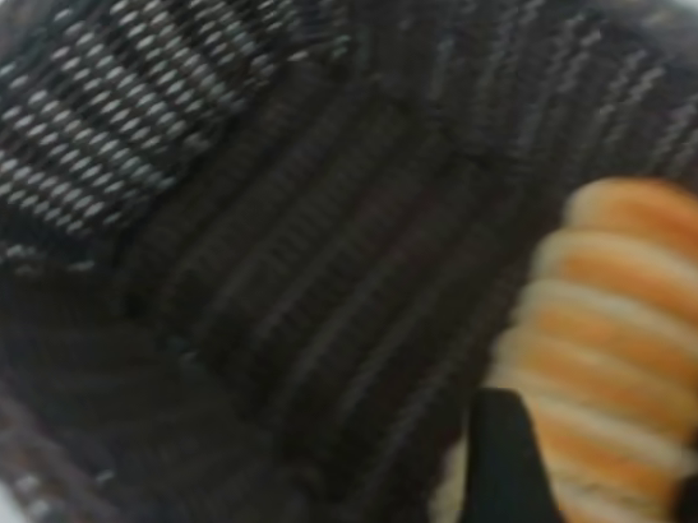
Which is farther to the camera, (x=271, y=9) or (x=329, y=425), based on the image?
(x=271, y=9)

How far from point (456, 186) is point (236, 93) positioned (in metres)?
0.097

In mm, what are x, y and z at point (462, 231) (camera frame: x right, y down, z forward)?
(42, -11, 289)

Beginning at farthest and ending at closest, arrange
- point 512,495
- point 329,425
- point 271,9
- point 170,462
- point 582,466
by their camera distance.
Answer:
point 271,9
point 329,425
point 170,462
point 582,466
point 512,495

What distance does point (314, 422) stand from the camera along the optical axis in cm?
27.3

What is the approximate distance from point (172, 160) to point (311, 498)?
5.51 inches

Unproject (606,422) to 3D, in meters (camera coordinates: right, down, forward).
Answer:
(0.068, 0.043, 0.207)

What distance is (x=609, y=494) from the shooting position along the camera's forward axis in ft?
0.676

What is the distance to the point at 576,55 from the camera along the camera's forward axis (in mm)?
219

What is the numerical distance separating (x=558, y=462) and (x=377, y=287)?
0.332ft

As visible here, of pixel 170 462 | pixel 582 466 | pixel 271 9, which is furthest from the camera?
pixel 271 9

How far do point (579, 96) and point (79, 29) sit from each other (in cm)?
15.4

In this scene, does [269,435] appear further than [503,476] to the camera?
Yes

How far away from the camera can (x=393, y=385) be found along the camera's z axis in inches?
10.77

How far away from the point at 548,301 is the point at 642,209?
0.038 m

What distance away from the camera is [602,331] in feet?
0.700

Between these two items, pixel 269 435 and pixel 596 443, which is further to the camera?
pixel 269 435

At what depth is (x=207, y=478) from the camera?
0.775 feet

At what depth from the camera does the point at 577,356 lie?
8.37 inches

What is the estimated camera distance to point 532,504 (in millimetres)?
91

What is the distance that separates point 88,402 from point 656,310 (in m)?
0.163

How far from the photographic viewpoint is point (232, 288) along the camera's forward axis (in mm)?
292

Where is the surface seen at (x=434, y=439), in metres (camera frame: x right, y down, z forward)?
(0.029, 0.061, 0.266)
